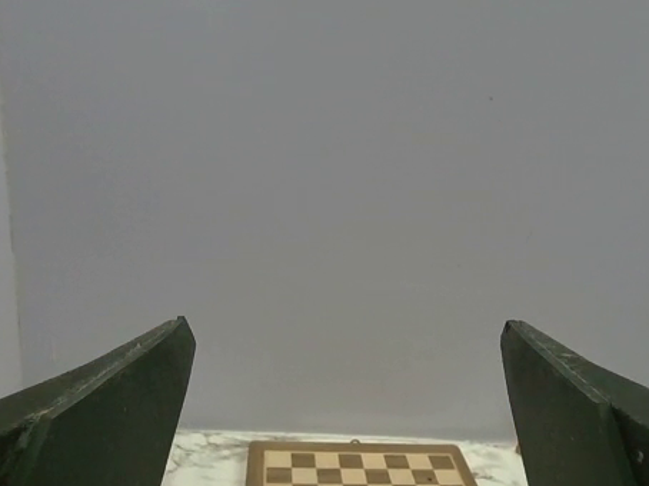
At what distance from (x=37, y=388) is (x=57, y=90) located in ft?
2.14

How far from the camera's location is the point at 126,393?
112 mm

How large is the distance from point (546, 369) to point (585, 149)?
2.275 feet

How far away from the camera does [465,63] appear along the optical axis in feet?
2.24

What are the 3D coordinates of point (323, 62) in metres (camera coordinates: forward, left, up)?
(0.675, 0.000, 0.214)

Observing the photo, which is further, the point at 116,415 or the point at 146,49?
the point at 146,49

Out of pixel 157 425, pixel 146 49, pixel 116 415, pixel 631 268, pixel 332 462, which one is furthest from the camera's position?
pixel 631 268

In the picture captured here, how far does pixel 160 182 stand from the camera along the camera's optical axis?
70.4cm

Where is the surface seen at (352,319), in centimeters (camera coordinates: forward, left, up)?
(76.7, -3.9, -10.5)

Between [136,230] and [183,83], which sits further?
[136,230]

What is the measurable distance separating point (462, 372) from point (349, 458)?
8.15 inches

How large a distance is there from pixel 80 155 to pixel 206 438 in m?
0.40

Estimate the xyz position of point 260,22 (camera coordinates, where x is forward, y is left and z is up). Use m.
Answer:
(0.661, 0.072, 0.254)

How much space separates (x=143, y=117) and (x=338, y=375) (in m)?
0.42

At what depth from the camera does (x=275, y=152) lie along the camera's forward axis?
0.70 m

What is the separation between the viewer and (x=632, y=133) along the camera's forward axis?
2.340ft

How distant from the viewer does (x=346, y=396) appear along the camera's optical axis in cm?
79.8

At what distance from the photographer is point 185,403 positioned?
789mm

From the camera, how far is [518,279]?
76.3 centimetres

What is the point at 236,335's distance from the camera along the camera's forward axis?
764mm

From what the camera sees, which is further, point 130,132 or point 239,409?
point 239,409

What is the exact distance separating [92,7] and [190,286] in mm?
341

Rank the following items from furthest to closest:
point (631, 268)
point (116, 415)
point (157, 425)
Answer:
point (631, 268) → point (157, 425) → point (116, 415)
